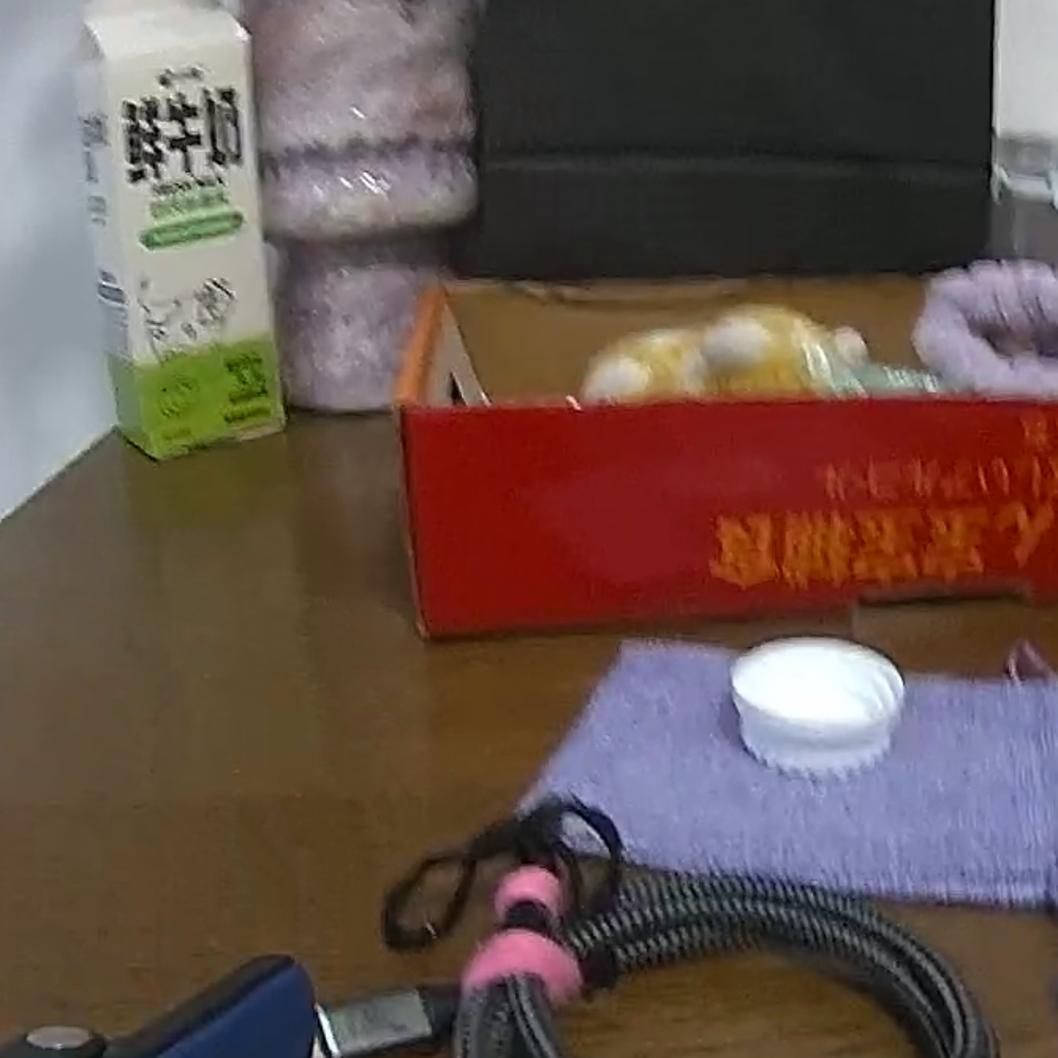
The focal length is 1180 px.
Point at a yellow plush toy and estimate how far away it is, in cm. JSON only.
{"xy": [712, 353], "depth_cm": 41.1}
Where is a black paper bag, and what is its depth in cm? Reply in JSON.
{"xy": [748, 29], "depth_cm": 51.7}
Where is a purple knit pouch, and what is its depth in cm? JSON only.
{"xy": [903, 780], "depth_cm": 27.4}
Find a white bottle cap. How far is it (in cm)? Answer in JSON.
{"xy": [815, 707], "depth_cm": 27.7}
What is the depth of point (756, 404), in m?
0.32
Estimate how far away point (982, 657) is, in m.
0.34
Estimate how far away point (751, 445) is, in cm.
33.0
